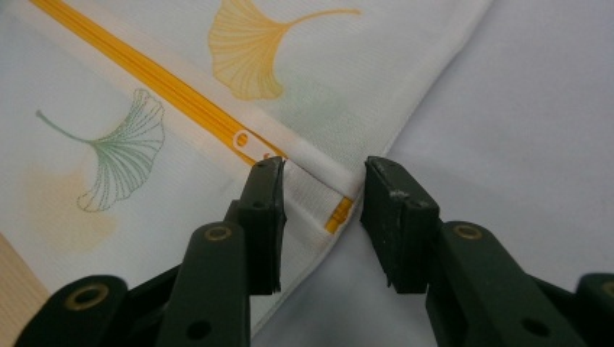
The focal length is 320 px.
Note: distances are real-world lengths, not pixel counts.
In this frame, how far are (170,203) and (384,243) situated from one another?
87 millimetres

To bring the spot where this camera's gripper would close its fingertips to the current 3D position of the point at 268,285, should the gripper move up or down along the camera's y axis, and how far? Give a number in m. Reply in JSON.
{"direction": "down", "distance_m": 0.020}

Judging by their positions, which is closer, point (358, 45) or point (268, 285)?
point (268, 285)

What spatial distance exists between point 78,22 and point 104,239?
118 millimetres

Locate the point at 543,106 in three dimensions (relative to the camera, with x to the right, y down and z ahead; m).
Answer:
(0.081, -0.023, 0.106)

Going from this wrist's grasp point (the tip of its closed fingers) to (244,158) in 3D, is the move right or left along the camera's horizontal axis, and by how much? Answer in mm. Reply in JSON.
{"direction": "left", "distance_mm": 33}

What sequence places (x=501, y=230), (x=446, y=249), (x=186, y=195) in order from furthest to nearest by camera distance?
(x=186, y=195) > (x=501, y=230) > (x=446, y=249)

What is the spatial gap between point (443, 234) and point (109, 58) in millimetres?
164

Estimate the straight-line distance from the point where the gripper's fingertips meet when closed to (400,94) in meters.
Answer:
0.04

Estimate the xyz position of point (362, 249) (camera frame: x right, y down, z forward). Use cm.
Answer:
(1.9, 2.6, 10.6)

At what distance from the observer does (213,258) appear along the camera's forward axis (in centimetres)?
6.0

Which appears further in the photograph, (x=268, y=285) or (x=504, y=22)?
(x=504, y=22)

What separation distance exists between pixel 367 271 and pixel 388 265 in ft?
0.09

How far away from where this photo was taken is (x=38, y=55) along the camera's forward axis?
15.9 cm

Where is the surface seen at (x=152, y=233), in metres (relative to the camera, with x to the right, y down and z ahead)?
(-0.059, 0.023, 0.121)

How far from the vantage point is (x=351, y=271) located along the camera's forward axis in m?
0.10

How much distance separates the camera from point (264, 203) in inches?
2.85

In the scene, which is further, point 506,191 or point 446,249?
point 506,191

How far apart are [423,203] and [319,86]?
7.1 centimetres

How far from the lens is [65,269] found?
0.12 m

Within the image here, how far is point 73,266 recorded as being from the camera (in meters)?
0.12

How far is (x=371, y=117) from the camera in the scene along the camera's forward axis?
4.61 inches

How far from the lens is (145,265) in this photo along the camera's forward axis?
10.5cm

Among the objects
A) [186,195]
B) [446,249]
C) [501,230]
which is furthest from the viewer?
[186,195]

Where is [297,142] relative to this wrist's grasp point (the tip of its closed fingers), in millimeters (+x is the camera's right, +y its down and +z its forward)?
(-12, -18, 7)

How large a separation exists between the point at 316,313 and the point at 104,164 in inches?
4.24

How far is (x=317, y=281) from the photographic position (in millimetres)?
107
